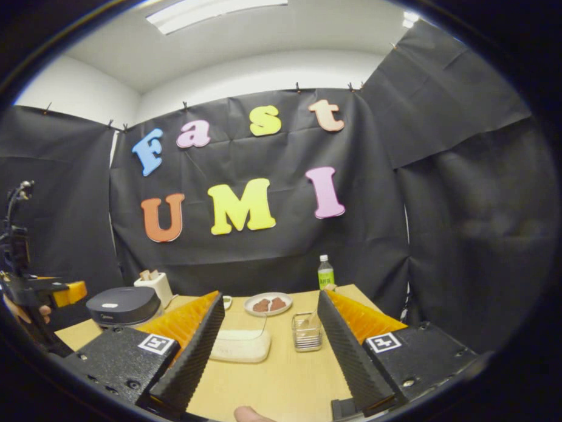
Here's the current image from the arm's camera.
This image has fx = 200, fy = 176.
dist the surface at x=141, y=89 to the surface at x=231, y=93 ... 179.9 centimetres
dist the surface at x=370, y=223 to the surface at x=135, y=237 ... 139.1 centimetres
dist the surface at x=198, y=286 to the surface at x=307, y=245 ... 64.6 centimetres
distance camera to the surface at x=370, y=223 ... 98.0 centimetres
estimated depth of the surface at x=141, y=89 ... 159.6 centimetres
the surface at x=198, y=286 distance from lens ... 93.6 centimetres
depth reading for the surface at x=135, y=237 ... 95.6 centimetres
